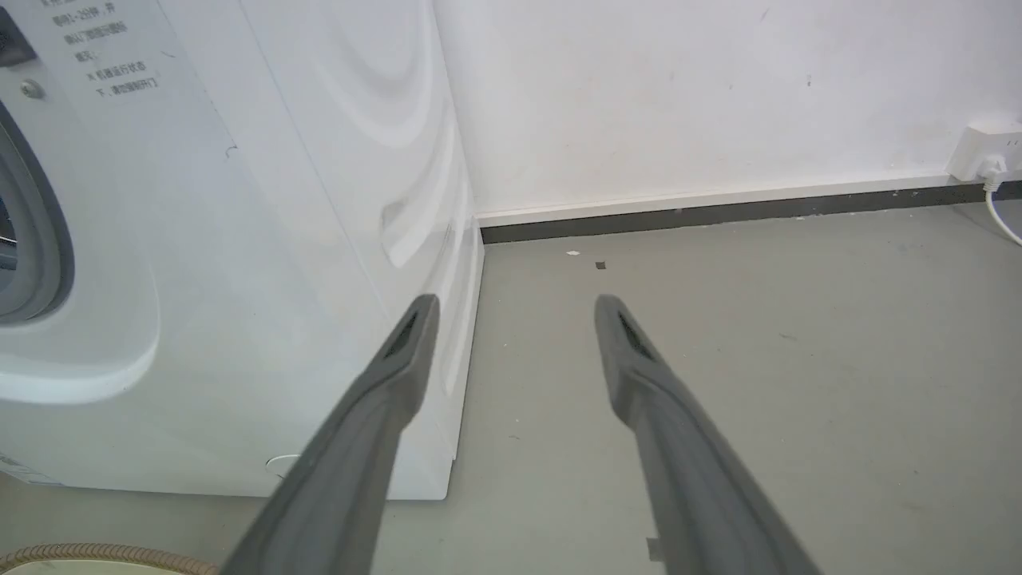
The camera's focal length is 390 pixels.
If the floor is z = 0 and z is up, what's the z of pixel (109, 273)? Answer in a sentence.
It's 354 mm up.
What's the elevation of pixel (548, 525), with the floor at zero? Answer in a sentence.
Its height is 0 mm.
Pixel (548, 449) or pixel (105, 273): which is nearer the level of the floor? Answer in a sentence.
It's pixel (548, 449).
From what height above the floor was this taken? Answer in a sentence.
The camera is at 473 mm.
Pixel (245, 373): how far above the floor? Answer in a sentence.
It's 272 mm up.
